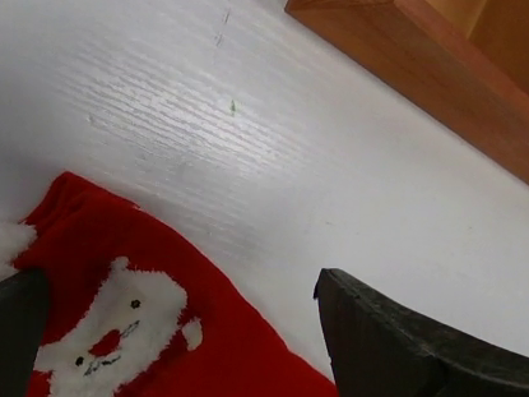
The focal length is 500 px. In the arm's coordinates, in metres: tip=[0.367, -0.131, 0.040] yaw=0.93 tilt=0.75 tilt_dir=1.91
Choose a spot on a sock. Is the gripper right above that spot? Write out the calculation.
Sock: at (163, 383)
Spot straight below the gripper: (156, 259)
Offset right in the image: about 0.001 m
Offset up in the image: about -0.048 m
Image right, in the arm's axes = (cos(yaw), sin(yaw)) = (cos(0.93), sin(0.93)) = (0.598, 0.802)
Image up, in the arm's axes = (-sin(yaw), cos(yaw)) = (-0.802, 0.598)
Move = offset right * image right + offset up * image up = 0.001 * (0.598, 0.802) + (-0.048) * (-0.802, 0.598) = (0.039, -0.028) m
Goal = tip + move = (0.367, -0.131) + (0.039, -0.028) = (0.406, -0.159) m
Distance to move = sqrt(0.039^2 + (-0.028)^2) = 0.048 m
Lined up (within 0.02 m)? 0.048 >= 0.02, so no
